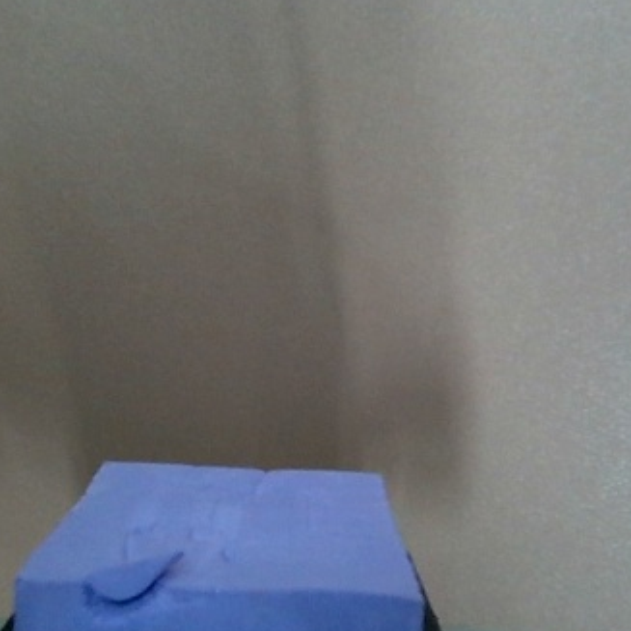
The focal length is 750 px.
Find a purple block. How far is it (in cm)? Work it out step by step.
Location: (220, 620)
Edge pixels: (16, 621), (421, 621)
Apparent size = 421 − 16 = 405 px
True size ≈ 6.2 cm
Distance from the camera = focal length × true size / apparent size = 750 × 6.2 / 405 = 11.5 cm
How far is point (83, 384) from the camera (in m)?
0.194
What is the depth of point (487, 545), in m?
0.179
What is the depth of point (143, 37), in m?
0.183
